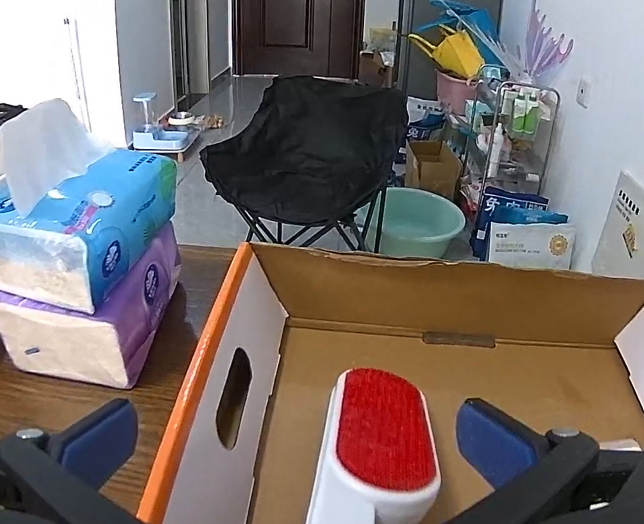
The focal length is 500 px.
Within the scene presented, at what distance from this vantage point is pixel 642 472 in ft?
0.234

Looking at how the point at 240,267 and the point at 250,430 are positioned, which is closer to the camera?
the point at 250,430

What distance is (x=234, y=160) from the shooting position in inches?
57.06

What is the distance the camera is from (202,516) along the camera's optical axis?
0.198 metres

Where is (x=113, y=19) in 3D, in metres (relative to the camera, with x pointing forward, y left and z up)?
(2.128, 1.013, 1.210)

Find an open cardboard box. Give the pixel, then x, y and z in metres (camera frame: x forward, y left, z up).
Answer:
(207, 362), at (0.245, 0.057, -0.050)

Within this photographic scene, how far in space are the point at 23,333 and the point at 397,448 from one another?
0.804 feet

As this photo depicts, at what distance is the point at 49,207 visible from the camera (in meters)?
0.265

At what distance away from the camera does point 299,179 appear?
149.2 centimetres

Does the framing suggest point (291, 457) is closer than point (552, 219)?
Yes

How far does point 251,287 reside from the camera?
32.2 centimetres

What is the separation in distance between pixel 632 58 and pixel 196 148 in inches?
87.04

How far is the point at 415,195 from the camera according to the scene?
1924 mm

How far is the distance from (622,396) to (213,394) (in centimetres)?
29.6

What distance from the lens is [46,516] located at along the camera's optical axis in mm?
65

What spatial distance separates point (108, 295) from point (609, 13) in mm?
1627

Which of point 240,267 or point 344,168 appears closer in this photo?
point 240,267

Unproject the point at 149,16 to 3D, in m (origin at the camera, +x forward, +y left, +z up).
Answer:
(2.557, 0.986, 1.440)
